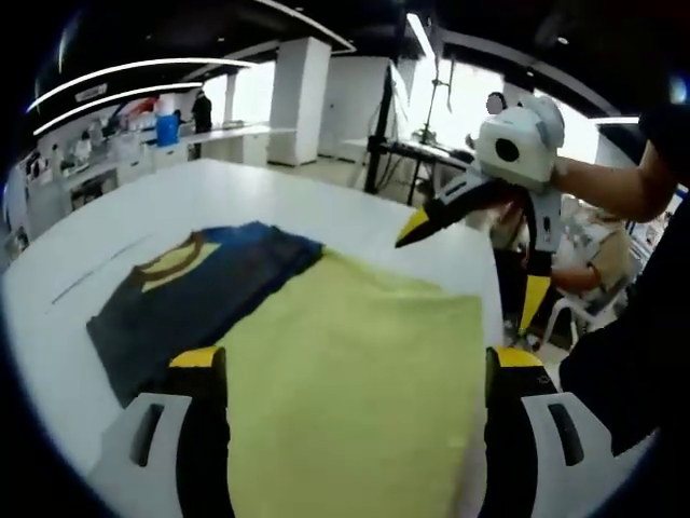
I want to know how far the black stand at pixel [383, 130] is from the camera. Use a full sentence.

The distance from the camera to the black stand at pixel [383, 130] is 67.6 cm.

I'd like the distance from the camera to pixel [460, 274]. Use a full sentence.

The z-distance from the camera to pixel [460, 274] is 32.7 cm.

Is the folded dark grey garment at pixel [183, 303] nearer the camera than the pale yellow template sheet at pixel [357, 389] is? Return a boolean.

false

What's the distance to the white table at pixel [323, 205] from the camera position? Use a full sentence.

The distance from the camera to the white table at pixel [323, 205] is 47.5 cm.

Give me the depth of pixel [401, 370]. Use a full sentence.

The range from the camera to pixel [401, 370] is 18.3 cm.

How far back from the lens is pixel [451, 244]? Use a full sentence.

The distance from the camera to pixel [451, 244] is 40.8 cm.

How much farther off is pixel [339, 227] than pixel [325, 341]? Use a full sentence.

The offset in depth of pixel [339, 227] relative to pixel [325, 341] is 19.9 cm.

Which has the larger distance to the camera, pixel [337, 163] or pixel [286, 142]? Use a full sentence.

Between pixel [337, 163] and pixel [286, 142], the more distant from the lens is pixel [337, 163].

